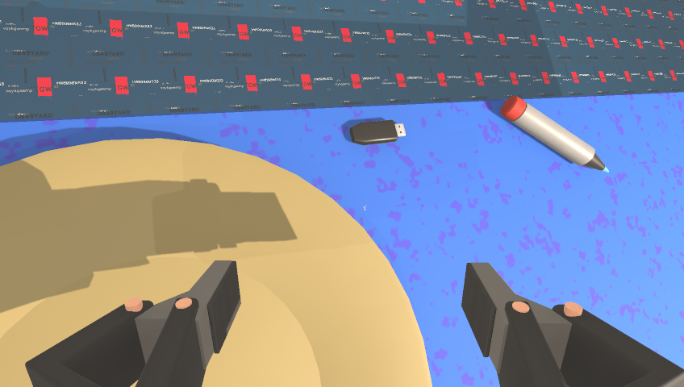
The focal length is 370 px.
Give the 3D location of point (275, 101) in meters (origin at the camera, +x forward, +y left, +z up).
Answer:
(1.073, 0.191, 0.266)

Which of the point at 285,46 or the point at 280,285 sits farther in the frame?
the point at 285,46

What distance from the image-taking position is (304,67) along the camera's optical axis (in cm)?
112.9

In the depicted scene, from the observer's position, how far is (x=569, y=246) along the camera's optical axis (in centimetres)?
25.5

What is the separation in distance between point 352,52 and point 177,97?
1.811ft

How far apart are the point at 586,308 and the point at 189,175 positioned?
0.852ft

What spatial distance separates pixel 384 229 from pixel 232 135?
9.8 cm

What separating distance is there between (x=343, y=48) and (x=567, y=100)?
3.267ft

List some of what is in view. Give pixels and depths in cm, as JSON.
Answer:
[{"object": "marker", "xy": [551, 133], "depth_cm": 25.6}, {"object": "plug", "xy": [377, 132], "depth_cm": 22.0}]

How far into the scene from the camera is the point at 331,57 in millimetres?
1167

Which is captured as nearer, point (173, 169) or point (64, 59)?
point (173, 169)

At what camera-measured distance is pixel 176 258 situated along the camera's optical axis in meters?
0.17

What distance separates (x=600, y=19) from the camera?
166.5cm

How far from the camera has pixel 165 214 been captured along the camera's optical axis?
6.66 inches

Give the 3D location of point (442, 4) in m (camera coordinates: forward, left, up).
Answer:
(1.373, -0.370, 0.696)

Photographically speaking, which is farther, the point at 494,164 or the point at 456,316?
the point at 494,164

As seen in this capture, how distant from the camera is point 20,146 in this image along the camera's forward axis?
166mm

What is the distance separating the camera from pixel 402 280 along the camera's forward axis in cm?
21.0
